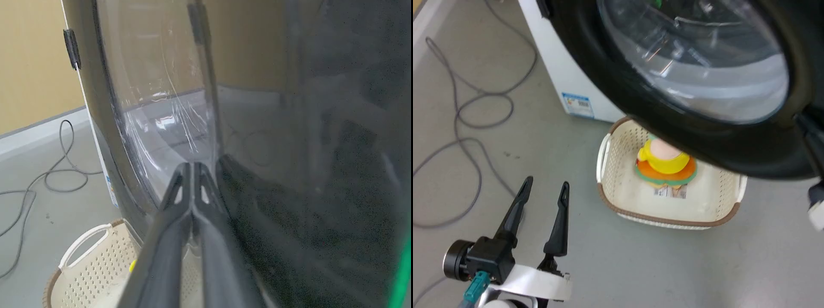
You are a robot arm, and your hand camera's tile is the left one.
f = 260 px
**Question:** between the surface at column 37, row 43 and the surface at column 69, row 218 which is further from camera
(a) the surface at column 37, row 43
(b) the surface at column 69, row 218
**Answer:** a

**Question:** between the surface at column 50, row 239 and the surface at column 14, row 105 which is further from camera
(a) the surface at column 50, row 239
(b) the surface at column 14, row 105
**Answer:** b

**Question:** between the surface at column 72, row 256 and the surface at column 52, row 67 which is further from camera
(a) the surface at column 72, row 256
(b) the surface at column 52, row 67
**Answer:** b

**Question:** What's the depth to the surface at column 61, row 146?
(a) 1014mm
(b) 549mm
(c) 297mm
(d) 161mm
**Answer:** a

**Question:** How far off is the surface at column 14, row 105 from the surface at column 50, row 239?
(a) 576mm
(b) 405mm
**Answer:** a

